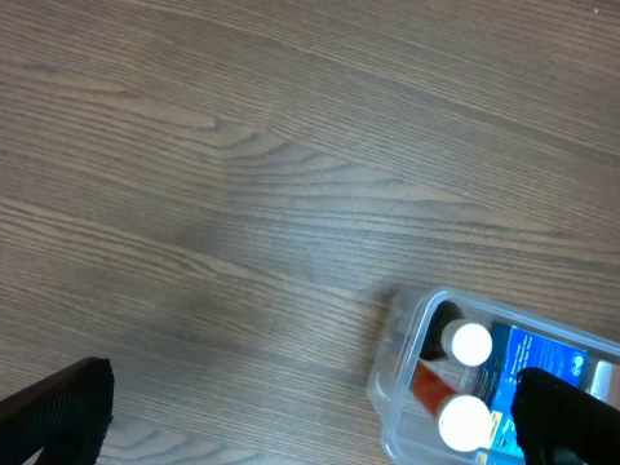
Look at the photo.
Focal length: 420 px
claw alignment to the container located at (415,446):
right: 9 cm / down: 24 cm
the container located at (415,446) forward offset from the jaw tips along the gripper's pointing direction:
17 cm
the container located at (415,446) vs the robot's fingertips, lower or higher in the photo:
lower
